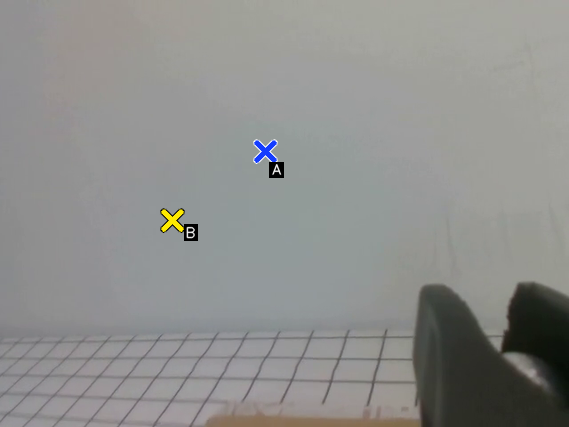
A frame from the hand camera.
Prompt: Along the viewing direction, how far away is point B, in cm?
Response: 73.0 cm

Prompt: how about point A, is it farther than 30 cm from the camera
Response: yes

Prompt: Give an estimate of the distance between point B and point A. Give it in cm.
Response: 17.8 cm

